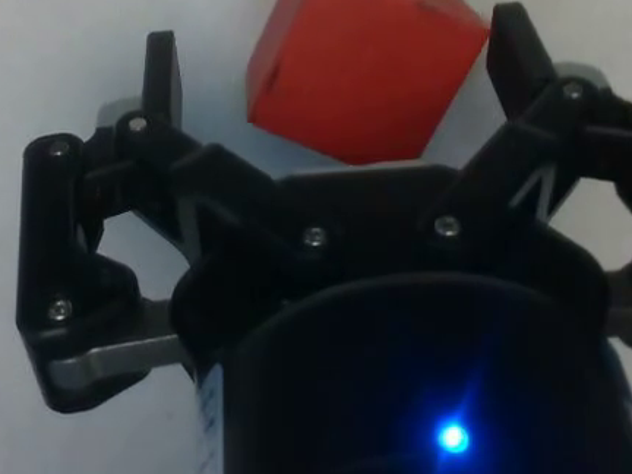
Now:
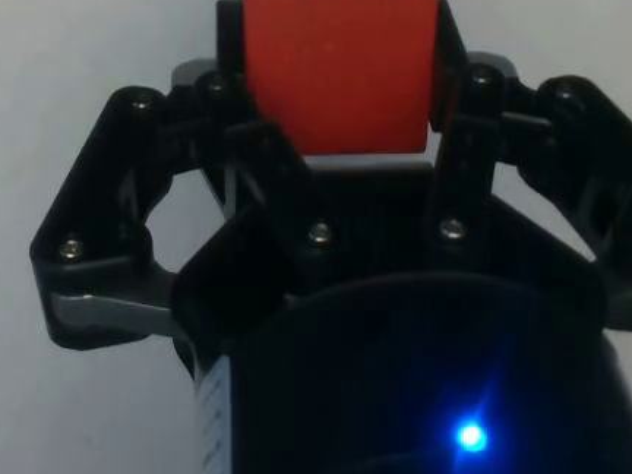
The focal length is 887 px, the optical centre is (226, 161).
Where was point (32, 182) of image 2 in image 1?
out of view
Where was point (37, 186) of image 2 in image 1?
out of view
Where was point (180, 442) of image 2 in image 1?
out of view
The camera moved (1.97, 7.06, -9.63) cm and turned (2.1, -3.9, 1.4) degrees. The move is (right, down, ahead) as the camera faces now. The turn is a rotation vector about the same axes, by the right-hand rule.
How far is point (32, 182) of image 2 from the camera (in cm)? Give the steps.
In image 1: out of view, so can't triangulate
Depth by eye ≈ 43.1 cm
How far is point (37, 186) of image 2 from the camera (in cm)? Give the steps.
In image 1: out of view, so can't triangulate
Depth by eye ≈ 43.2 cm
